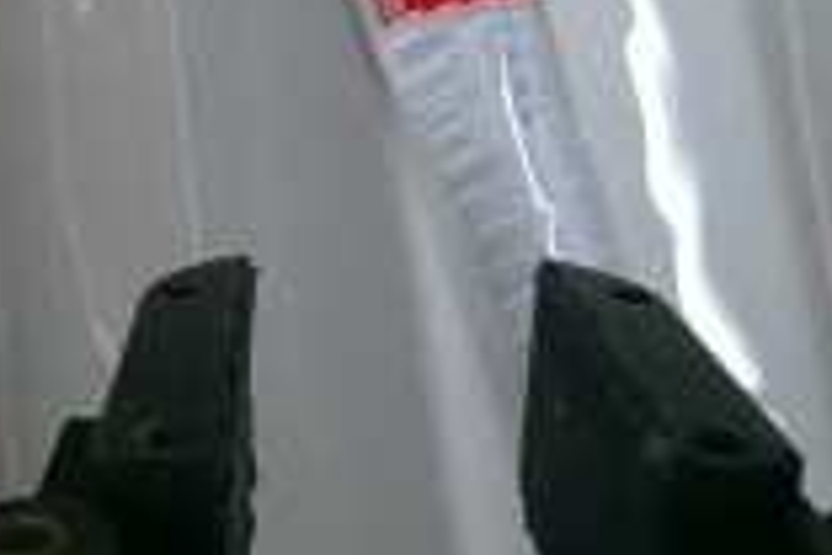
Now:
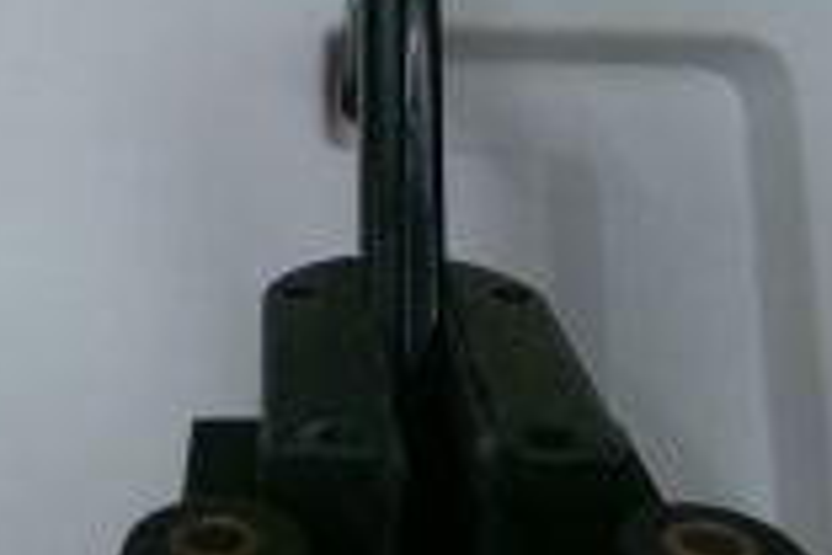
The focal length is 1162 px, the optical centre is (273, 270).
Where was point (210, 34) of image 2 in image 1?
out of view
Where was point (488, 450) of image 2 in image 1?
on the gripper
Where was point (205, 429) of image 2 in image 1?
on the gripper
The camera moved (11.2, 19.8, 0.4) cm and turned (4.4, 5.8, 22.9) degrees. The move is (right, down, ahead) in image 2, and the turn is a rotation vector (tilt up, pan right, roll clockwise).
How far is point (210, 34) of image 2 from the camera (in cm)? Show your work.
Same point in image 1: out of view, so can't triangulate
Depth ≈ 14.1 cm
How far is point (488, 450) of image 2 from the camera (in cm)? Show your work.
Same point in image 1: it moves with the camera, so can't triangulate
Depth ≈ 7.7 cm
